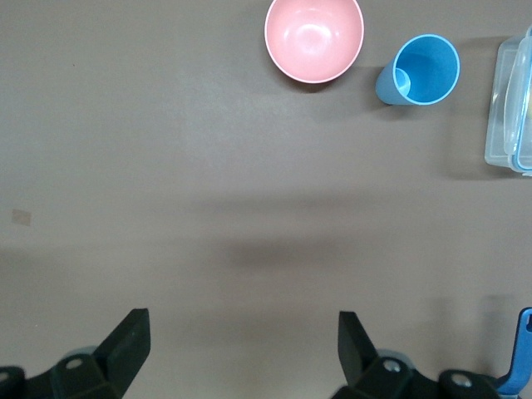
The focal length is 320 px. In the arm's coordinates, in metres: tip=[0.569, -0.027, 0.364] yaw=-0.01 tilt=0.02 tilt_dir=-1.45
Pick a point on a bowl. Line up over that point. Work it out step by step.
Bowl: at (314, 36)
Where the gripper would land: (258, 207)
Gap right in the picture ≈ 0.086 m
Gap up in the picture ≈ 0.255 m
Picture right, in the arm's axes = (cos(yaw), sin(yaw)) = (cos(-0.01), sin(-0.01)) = (1.000, -0.010)
Picture up, in the arm's axes = (-sin(yaw), cos(yaw)) = (0.010, 1.000)
Move = gap right * picture right + gap up * picture up = 0.086 * (1.000, -0.010) + 0.255 * (0.010, 1.000) = (0.089, 0.254) m
Target = tip + move = (0.569, -0.027) + (0.089, 0.254) = (0.658, 0.227) m
Distance to move = sqrt(0.089^2 + 0.254^2) = 0.269 m
Lined up to begin with (within 0.02 m)? 0.269 >= 0.02, so no
